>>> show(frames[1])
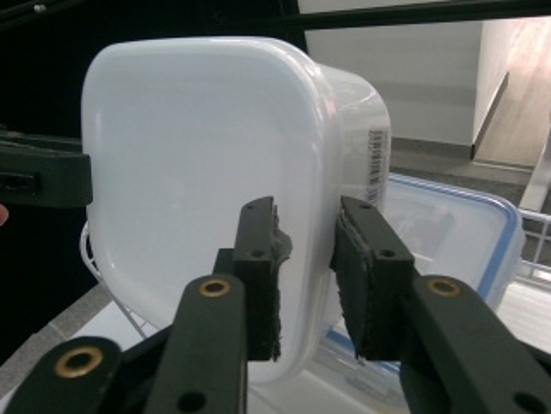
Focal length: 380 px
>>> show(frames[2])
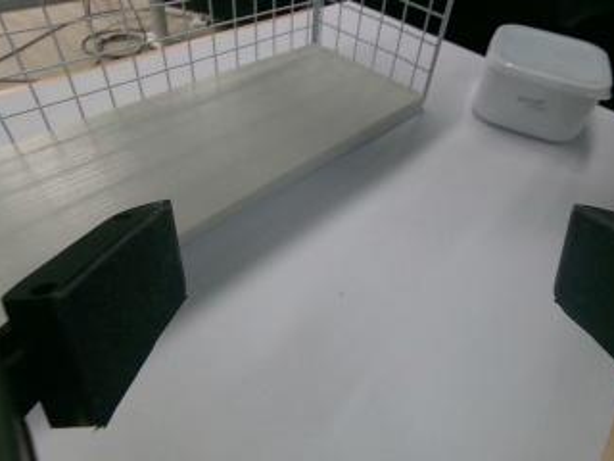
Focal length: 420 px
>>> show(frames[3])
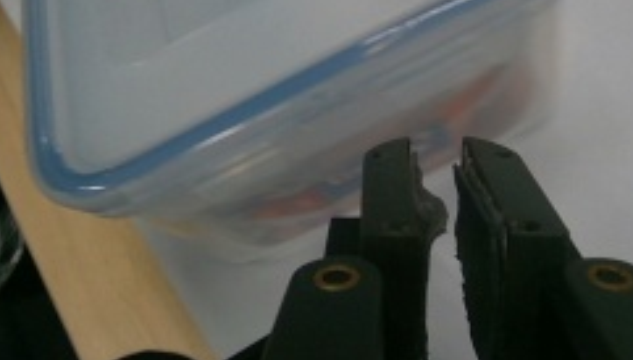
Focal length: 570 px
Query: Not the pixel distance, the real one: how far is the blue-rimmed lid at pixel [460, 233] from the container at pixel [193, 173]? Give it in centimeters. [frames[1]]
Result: 14.3
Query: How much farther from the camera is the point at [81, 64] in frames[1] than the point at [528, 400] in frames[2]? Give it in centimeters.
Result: 84.8
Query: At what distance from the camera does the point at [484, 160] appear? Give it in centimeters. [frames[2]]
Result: 36.6
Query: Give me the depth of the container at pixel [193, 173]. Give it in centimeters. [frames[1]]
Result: 13.8
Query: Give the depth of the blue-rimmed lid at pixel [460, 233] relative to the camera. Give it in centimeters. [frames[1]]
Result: 19.7
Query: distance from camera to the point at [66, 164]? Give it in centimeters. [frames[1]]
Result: 15.8
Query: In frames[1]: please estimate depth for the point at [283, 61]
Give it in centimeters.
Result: 9.8
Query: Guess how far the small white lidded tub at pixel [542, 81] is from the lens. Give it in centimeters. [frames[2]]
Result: 35.5
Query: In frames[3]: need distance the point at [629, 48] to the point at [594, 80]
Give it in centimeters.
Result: 1.4
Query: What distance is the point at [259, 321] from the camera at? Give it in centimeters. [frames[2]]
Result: 23.8
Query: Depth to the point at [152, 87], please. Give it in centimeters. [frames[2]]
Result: 40.2
